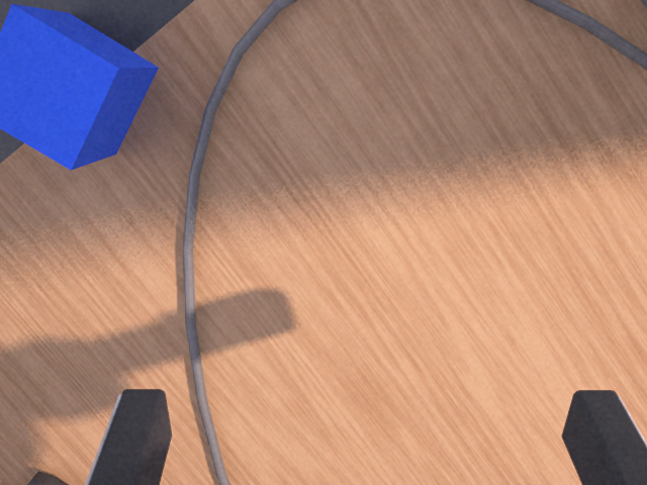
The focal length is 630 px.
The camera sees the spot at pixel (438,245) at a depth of 7 inches.
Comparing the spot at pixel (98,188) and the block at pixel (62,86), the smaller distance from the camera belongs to the block at pixel (62,86).
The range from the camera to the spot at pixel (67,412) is 8 inches.
